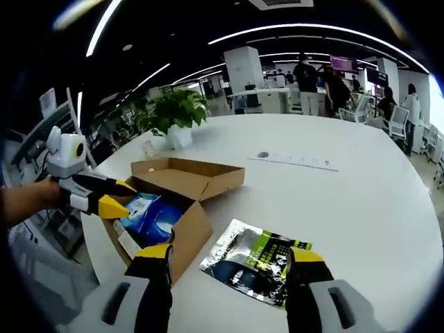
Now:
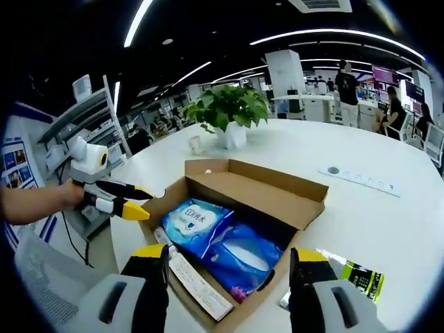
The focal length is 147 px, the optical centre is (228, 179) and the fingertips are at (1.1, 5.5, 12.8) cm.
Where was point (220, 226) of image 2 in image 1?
[151, 208]
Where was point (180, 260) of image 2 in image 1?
[126, 235]
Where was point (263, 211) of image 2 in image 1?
[179, 193]
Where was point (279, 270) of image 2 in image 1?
[181, 232]
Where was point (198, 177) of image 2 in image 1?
[141, 175]
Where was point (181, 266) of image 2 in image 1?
[126, 239]
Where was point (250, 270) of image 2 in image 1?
[166, 235]
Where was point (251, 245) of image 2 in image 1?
[171, 219]
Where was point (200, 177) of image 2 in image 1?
[143, 175]
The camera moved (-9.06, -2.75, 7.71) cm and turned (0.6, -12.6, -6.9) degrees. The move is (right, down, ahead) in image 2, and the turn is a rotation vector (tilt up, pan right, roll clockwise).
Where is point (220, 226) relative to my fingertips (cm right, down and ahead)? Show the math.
Same point in image 1: (151, 208)
Lens distortion: too large to triangulate
Estimated depth ≈ 22.8 cm
Right of the camera ≈ -1.3 cm
Down from the camera ≈ 7.6 cm
Offset = (right, down, depth) - fingertips = (-1.3, 7.6, 22.8) - (1.1, 5.5, 12.8) = (-2.4, 2.1, 10.0) cm
Is that point where the fingertips would close? no
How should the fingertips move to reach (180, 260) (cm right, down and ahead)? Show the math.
Same point in image 1: (126, 235)
Lens distortion: large, but it mostly cancels out here
With the camera's turn undone = (126, 235) rotated by (-0.6, 12.6, 6.9) degrees = (163, 221)
Parallax in y = 221 - 260 = -39 px
Pixels from centre = 221 - 179 = 42 px
Depth = (focal length · move down - pixels from centre · move ahead) / parallax = (147 · (-2.75) - 42 · 7.71) / (-39) = (-404.25 - 323.82) / (-39) = -728.07 / (-39) = 18.7 cm
Right of the camera ≈ -7.1 cm
Down from the camera ≈ 12.1 cm
Offset = (right, down, depth) - fingertips = (-7.1, 12.1, 18.7) - (1.1, 5.5, 12.8) = (-8.2, 6.6, 5.9) cm
Is that point where the fingertips would close? no
